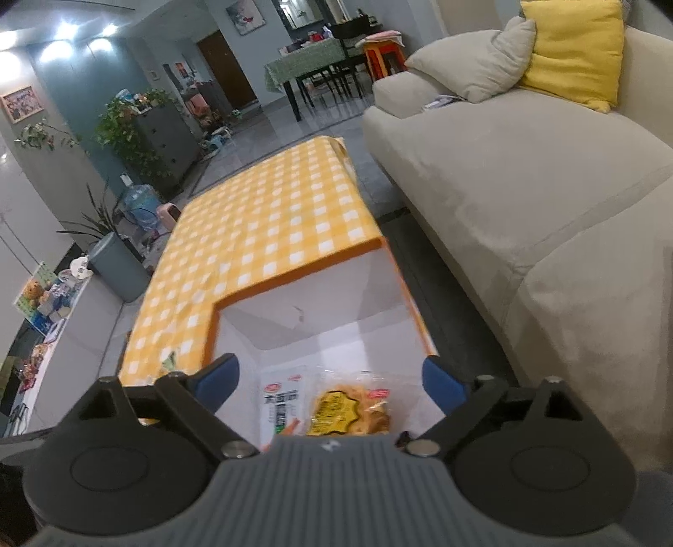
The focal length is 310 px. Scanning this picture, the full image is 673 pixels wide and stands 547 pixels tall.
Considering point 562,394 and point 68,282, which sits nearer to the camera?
point 562,394

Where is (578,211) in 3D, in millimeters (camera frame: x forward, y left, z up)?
(371, -388, 111)

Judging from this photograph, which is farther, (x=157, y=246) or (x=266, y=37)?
(x=266, y=37)

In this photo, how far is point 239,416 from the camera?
30.9 centimetres

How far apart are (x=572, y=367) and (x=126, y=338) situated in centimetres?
179.9

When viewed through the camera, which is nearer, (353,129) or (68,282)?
(68,282)

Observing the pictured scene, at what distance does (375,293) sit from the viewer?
0.370 m

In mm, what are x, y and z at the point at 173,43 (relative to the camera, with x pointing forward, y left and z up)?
(3598, 2616, 3969)

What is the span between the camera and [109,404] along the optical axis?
0.223 feet

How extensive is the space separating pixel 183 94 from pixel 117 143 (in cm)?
266.5

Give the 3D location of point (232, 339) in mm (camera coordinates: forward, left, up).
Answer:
(362, 118, -68)

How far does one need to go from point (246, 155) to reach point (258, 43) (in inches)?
100.47

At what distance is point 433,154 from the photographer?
2.205 ft

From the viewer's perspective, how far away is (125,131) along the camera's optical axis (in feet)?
7.318

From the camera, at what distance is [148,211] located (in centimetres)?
236.6

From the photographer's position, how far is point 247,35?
356.7cm

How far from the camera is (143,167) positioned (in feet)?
8.329

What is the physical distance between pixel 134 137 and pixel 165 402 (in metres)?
3.226

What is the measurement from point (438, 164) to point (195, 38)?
545.3 cm

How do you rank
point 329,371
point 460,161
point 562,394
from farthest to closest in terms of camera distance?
point 460,161
point 329,371
point 562,394

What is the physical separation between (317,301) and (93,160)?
9.005 feet

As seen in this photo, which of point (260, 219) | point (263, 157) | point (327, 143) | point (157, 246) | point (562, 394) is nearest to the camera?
point (562, 394)

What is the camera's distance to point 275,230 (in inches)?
25.64
